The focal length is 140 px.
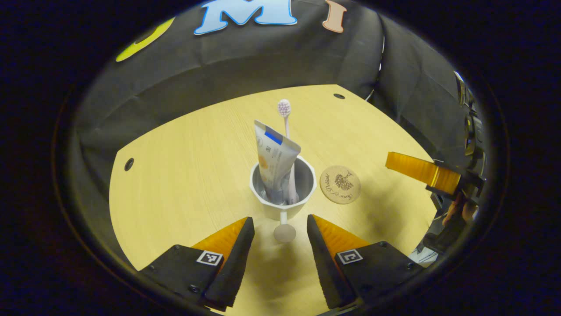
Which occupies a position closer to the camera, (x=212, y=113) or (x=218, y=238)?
(x=218, y=238)

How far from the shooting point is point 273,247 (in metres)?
0.194

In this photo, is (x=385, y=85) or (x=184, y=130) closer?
(x=184, y=130)

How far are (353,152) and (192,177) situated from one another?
406 millimetres

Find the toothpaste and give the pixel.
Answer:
(275, 164)

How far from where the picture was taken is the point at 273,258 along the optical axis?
0.181m

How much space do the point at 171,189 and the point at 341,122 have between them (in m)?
0.537

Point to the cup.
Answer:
[289,209]

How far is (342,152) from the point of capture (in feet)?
1.088

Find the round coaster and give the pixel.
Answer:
[340,184]

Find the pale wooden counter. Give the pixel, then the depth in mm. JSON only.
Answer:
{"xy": [184, 175], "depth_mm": 274}

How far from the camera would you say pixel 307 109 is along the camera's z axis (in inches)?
17.43

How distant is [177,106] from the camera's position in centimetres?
39.7

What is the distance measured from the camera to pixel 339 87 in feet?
1.979

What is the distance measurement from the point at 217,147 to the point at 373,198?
0.403m

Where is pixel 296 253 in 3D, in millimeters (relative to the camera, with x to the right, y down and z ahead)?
(27, 186, 187)

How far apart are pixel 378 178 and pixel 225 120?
47.9cm

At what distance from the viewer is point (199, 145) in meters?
0.335

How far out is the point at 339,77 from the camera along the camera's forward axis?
21.60 inches

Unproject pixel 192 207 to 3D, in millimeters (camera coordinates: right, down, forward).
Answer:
(-180, 112, 226)

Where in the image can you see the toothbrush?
(285, 115)

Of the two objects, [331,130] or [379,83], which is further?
[379,83]
